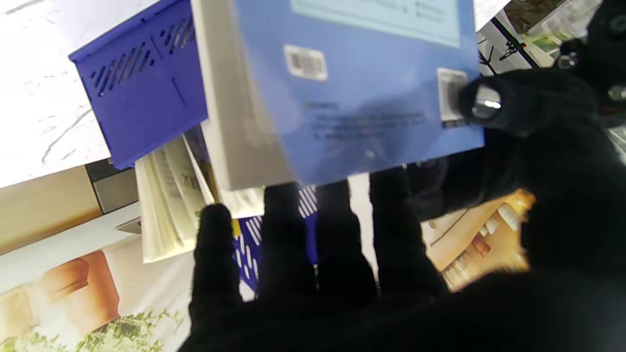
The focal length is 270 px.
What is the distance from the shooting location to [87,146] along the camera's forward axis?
1.171 feet

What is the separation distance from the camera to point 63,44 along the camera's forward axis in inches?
9.31

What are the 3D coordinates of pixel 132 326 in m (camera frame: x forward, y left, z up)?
(0.434, 0.282, -0.246)

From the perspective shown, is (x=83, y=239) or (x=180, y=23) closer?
(x=180, y=23)

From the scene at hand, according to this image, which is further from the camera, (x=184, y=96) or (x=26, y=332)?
(x=26, y=332)

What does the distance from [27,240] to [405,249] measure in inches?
22.65

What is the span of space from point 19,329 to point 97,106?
41.5 cm

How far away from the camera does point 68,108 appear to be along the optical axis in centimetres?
29.2

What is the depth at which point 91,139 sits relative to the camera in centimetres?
35.1

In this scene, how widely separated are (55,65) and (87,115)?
7.7cm

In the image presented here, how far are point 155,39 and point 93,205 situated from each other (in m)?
0.360

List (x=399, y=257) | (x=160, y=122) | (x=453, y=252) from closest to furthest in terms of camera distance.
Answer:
(x=399, y=257) < (x=160, y=122) < (x=453, y=252)

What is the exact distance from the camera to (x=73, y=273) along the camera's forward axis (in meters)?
0.429

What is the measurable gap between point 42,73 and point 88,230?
0.298 metres

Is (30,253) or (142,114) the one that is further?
(30,253)

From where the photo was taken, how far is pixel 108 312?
43.1cm

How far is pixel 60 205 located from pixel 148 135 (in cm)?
35.8

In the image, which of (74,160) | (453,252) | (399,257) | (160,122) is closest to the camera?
(399,257)

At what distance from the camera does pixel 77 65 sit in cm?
23.6

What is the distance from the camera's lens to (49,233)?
42.8cm

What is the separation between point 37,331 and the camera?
0.396 m

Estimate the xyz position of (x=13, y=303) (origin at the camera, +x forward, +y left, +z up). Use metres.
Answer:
(0.394, 0.440, -0.193)

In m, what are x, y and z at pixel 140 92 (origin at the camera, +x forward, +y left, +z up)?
(0.227, 0.140, 0.072)
